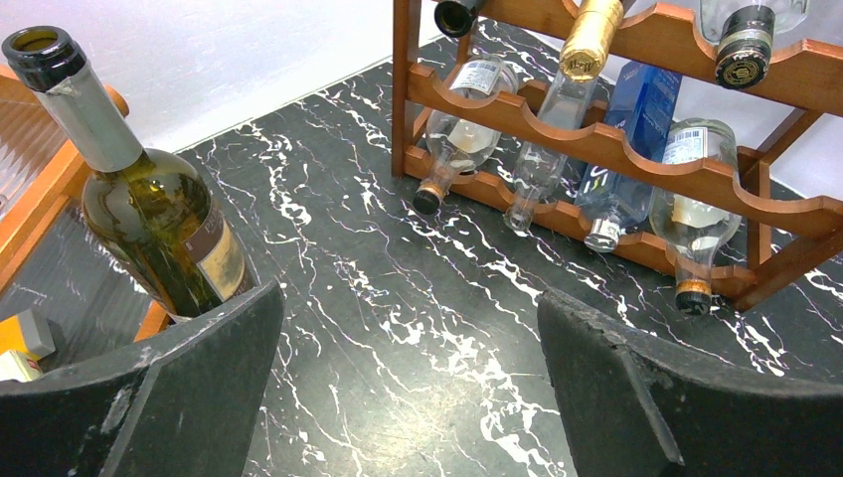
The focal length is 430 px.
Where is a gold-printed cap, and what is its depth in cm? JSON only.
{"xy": [584, 55], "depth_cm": 26.6}
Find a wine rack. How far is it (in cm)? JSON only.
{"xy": [803, 84], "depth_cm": 29.2}
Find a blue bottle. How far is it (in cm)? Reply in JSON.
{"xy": [612, 201], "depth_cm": 46.0}
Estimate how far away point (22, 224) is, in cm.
29.2
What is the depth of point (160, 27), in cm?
47.9
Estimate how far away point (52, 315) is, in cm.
41.9
